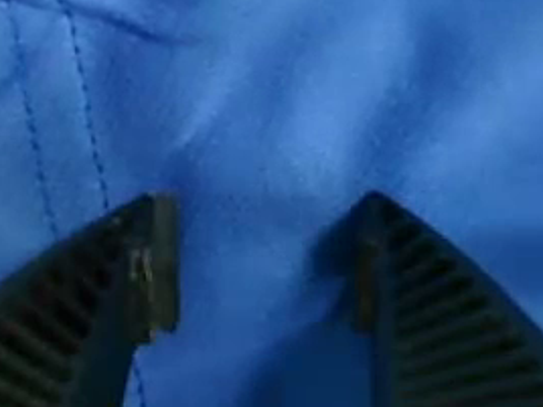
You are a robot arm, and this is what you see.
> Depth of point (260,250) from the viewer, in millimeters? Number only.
126
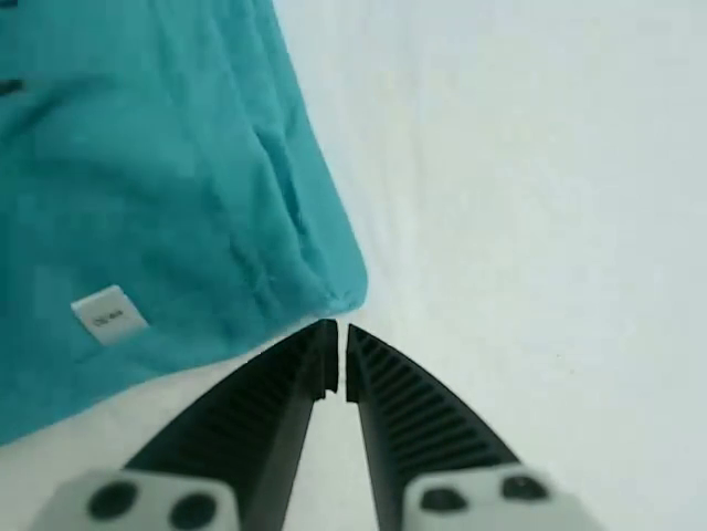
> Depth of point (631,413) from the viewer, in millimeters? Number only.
182
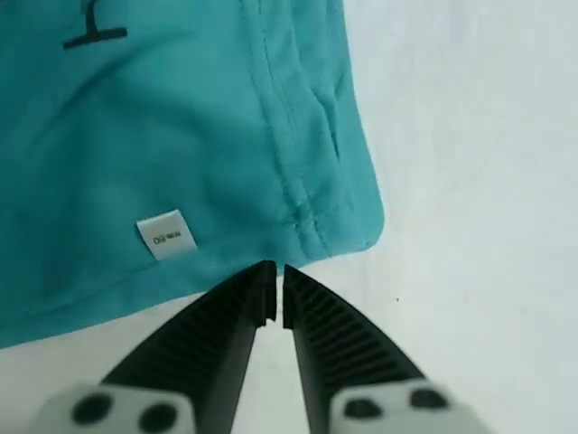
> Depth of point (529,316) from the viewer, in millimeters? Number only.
173
